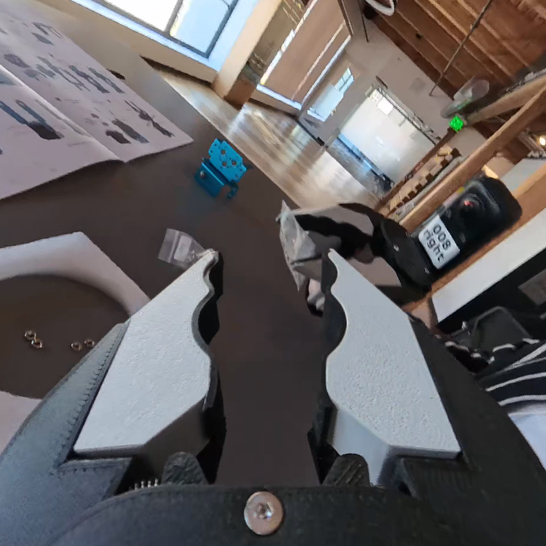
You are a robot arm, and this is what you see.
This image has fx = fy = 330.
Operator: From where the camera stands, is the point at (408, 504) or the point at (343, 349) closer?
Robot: the point at (408, 504)
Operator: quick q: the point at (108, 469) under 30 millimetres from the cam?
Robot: no
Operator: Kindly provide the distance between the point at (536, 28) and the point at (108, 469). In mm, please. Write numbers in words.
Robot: six thousand one hundred seventy-seven millimetres
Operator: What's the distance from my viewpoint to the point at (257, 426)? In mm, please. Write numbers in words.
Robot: two hundred thirty-five millimetres
